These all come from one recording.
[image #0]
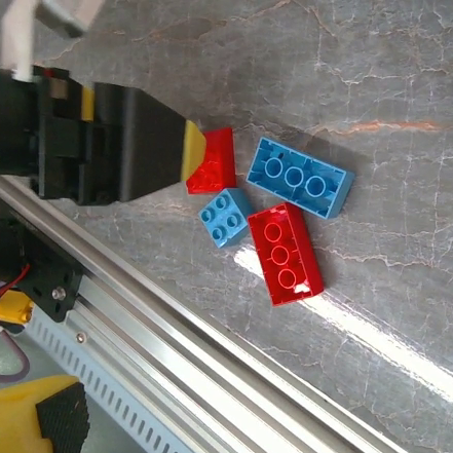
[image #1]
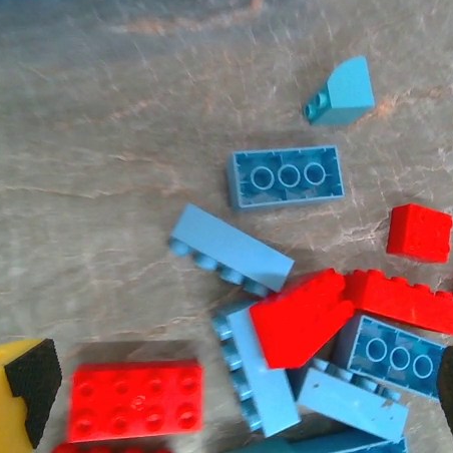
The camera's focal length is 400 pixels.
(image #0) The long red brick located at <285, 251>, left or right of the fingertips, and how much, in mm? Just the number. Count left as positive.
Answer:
-6
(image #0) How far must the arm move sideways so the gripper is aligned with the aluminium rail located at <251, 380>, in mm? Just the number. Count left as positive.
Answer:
19
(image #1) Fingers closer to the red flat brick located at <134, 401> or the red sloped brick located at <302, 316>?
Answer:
red sloped brick
